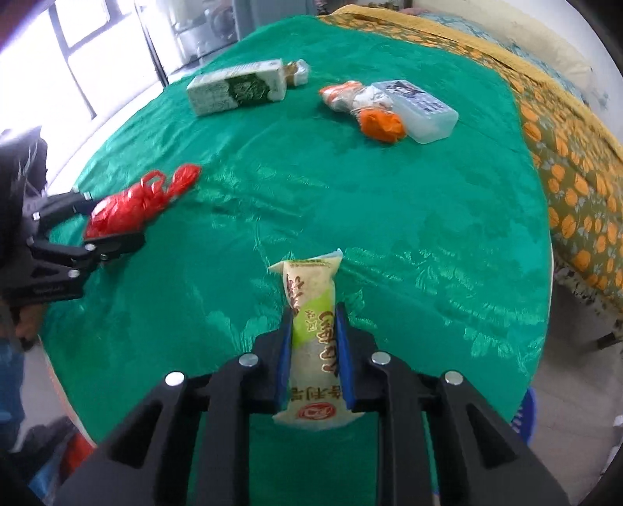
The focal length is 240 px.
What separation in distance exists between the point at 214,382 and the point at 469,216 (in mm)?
193

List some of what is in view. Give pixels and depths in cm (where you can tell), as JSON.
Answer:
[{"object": "green brocade bedspread", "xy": [350, 195], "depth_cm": 16.9}, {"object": "clear plastic box", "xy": [422, 109]}]

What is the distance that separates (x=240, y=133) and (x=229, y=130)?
1.8 cm

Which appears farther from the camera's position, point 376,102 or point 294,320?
point 376,102

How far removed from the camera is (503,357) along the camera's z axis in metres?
0.10

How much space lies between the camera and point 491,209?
158 mm

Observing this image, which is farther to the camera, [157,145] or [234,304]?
[157,145]

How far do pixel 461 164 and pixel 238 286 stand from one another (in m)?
0.22

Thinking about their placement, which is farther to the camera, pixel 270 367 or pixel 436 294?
pixel 436 294

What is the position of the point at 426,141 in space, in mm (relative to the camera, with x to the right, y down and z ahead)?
(113, -115, 197)

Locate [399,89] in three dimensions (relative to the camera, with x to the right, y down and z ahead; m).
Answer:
(0.094, -0.181, 0.200)

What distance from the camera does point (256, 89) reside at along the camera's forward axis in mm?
225

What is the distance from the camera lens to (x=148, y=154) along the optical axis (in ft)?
0.73

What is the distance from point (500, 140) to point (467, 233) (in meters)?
0.19

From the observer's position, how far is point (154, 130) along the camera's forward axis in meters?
0.25

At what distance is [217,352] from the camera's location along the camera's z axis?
0.12 meters

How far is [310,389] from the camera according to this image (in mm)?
90

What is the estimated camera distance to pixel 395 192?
16.9cm
